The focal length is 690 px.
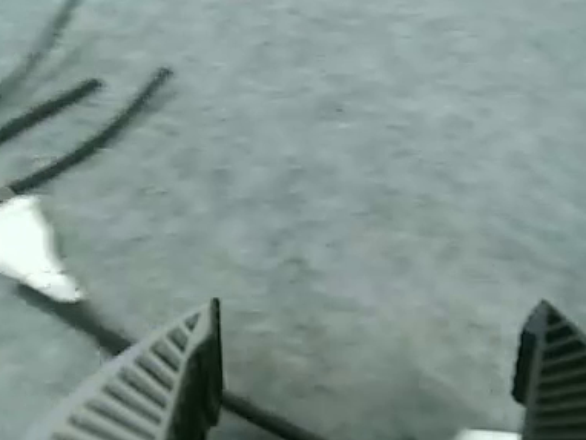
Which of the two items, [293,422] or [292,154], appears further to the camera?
[292,154]

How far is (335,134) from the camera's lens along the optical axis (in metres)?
0.247

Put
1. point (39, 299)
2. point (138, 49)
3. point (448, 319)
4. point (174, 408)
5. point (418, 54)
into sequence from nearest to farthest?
point (174, 408)
point (39, 299)
point (448, 319)
point (138, 49)
point (418, 54)

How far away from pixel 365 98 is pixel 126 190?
100 mm

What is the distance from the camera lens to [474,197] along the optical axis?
24.5 cm

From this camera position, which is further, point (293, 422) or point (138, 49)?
point (138, 49)

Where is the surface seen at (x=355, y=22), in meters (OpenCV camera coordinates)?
(0.026, -0.083, 0.289)

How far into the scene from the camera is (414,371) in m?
0.199

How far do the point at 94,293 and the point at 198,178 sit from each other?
0.171 ft

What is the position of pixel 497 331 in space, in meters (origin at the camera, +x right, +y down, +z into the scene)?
(0.063, 0.034, 0.214)

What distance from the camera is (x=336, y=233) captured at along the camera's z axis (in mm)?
221

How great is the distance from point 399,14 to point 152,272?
0.171 metres

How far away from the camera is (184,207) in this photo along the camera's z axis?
0.214 metres

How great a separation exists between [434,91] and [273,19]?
71mm

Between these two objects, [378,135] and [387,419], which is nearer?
[387,419]

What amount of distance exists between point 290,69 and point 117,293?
11.5 centimetres

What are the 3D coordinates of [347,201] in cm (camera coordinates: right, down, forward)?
(1.8, -0.6, 23.0)

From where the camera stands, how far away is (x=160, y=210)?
0.211 meters

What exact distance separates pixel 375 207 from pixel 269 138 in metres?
0.044

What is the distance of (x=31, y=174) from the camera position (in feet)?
0.675

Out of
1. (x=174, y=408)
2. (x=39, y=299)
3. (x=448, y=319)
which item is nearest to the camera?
(x=174, y=408)

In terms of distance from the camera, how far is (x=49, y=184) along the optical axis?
0.682ft

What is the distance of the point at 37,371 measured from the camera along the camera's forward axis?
0.174 m
